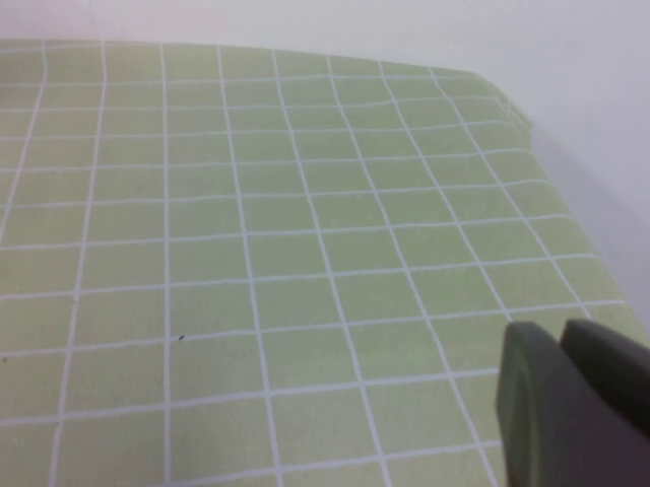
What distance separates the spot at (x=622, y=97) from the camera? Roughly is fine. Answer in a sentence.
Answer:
The distance from the camera to the spot at (x=622, y=97) is 22in.
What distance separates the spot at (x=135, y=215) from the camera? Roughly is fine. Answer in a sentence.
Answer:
The distance from the camera to the spot at (x=135, y=215) is 15in.
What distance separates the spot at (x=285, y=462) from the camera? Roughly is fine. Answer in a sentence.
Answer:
The distance from the camera to the spot at (x=285, y=462) is 11in.
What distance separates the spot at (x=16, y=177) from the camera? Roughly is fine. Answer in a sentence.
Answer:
The distance from the camera to the spot at (x=16, y=177) is 16in.
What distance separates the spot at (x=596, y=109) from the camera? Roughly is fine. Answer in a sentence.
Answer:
The distance from the camera to the spot at (x=596, y=109) is 23in.
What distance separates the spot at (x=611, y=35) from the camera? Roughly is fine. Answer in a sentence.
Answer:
The distance from the camera to the spot at (x=611, y=35) is 21in.
